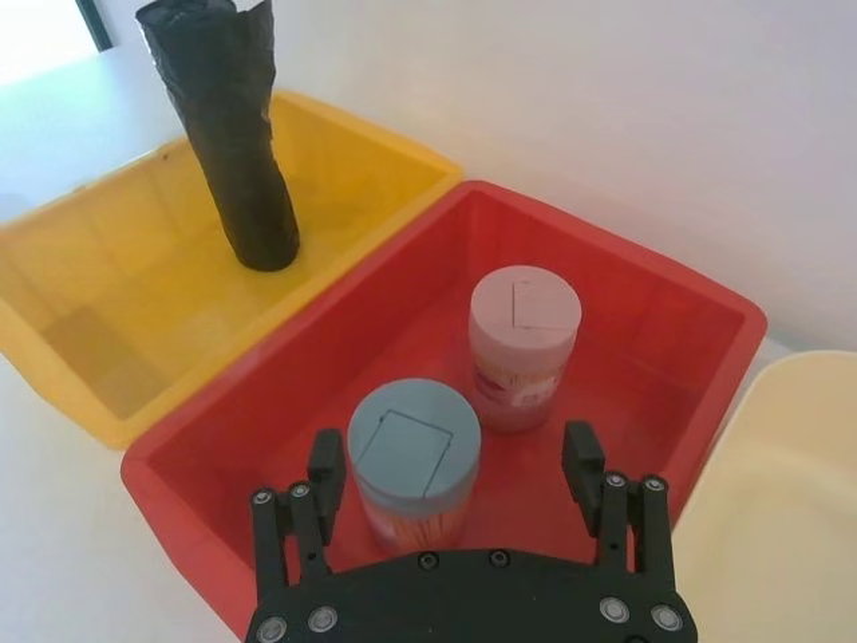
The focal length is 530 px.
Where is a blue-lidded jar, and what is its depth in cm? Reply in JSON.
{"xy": [411, 454], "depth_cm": 19.1}
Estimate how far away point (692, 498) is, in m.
0.185
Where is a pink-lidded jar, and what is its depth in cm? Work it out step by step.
Location: (524, 343)
Edge pixels: (472, 348), (571, 348)
Size in the image = 571 - 472 = 99 px
Physical size ~ 4.4 cm
Distance from the camera = focal length * physical size / size in the image = 530 * 4.4 / 99 = 23.6 cm
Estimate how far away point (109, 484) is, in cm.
26.9
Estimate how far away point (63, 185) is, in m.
0.429
